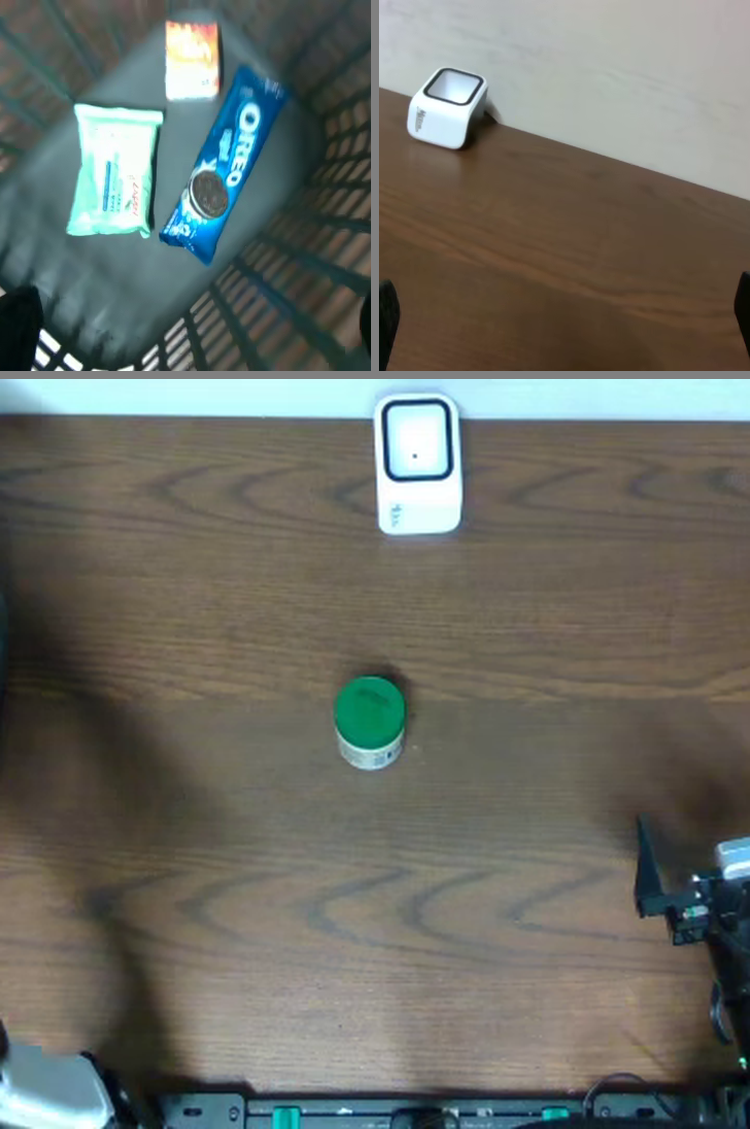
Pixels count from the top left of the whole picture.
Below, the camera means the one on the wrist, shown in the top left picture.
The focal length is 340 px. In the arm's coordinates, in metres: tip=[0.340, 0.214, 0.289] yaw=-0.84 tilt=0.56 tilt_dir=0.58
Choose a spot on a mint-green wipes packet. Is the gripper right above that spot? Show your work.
Mint-green wipes packet: pixel (115, 170)
Where the gripper would land: (174, 242)
Offset right in the image ≈ -0.060 m
Offset up in the image ≈ 0.071 m
Image right, in the arm's axes = (cos(yaw), sin(yaw)) = (cos(-0.84), sin(-0.84)) = (0.667, -0.745)
Image up, in the arm's axes = (-sin(yaw), cos(yaw)) = (0.745, 0.667)
Move = offset right × image right + offset up × image up = -0.060 × (0.667, -0.745) + 0.071 × (0.745, 0.667) = (0.013, 0.092) m
Target = tip + move = (0.340, 0.214) + (0.013, 0.092) = (0.353, 0.306) m
Length of the move = √(0.013² + 0.092²) = 0.093 m
Lined up (within 0.02 m)? 0.093 ≥ 0.02, so no
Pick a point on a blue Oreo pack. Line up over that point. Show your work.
Blue Oreo pack: pixel (223, 166)
Where the gripper would land: (174, 242)
Offset right in the image ≈ 0.049 m
Offset up in the image ≈ 0.078 m
Image right, in the arm's axes = (cos(yaw), sin(yaw)) = (cos(-0.84), sin(-0.84)) = (0.667, -0.745)
Image up, in the arm's axes = (-sin(yaw), cos(yaw)) = (0.745, 0.667)
Move = offset right × image right + offset up × image up = 0.049 × (0.667, -0.745) + 0.078 × (0.745, 0.667) = (0.091, 0.016) m
Target = tip + move = (0.340, 0.214) + (0.091, 0.016) = (0.431, 0.230) m
Length of the move = √(0.091² + 0.016²) = 0.092 m
Lined up before moving (within 0.02 m)? 0.092 ≥ 0.02, so no
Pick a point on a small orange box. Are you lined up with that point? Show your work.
Small orange box: pixel (192, 60)
Where the gripper would land: (174, 242)
Offset right in the image ≈ 0.015 m
Offset up in the image ≈ 0.191 m
Image right, in the arm's axes = (cos(yaw), sin(yaw)) = (cos(-0.84), sin(-0.84)) = (0.667, -0.745)
Image up, in the arm's axes = (-sin(yaw), cos(yaw)) = (0.745, 0.667)
Move = offset right × image right + offset up × image up = 0.015 × (0.667, -0.745) + 0.191 × (0.745, 0.667) = (0.152, 0.116) m
Target = tip + move = (0.340, 0.214) + (0.152, 0.116) = (0.492, 0.330) m
Length of the move = √(0.152² + 0.116²) = 0.191 m
Lined up (within 0.02 m)? 0.191 ≥ 0.02, so no
